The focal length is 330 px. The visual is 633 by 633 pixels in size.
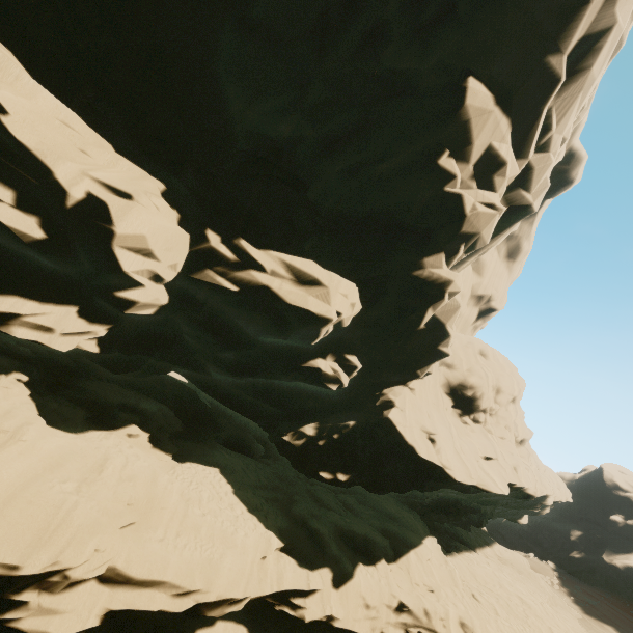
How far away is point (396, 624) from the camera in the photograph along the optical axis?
14135 millimetres

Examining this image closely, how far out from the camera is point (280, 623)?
1252 centimetres

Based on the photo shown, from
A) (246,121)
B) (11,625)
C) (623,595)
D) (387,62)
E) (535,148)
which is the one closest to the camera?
(11,625)

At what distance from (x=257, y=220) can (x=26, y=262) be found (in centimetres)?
791

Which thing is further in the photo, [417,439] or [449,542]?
[449,542]

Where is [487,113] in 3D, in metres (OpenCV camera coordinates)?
(7.54, -8.97, 14.88)

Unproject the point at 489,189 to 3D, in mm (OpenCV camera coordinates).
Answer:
(8549, -6285, 16647)

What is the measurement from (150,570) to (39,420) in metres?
5.87

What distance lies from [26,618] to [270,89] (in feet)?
61.6

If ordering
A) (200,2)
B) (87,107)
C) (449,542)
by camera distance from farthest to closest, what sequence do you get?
(449,542) > (200,2) > (87,107)

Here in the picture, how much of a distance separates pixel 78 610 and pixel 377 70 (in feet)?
67.4

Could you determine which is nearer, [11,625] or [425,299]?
[11,625]

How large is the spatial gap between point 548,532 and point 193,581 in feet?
239

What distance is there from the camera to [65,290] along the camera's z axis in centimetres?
1033

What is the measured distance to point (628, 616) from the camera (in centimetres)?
4234

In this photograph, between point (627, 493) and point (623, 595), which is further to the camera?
point (627, 493)

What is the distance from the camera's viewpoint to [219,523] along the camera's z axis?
41.8ft

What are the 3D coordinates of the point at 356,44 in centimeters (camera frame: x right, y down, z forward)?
(154, -1058, 1298)

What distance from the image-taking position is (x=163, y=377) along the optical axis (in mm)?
20600

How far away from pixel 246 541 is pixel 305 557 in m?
3.23

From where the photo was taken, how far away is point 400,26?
12945 millimetres

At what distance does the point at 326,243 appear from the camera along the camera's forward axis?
52.9 ft

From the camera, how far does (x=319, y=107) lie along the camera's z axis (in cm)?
1389
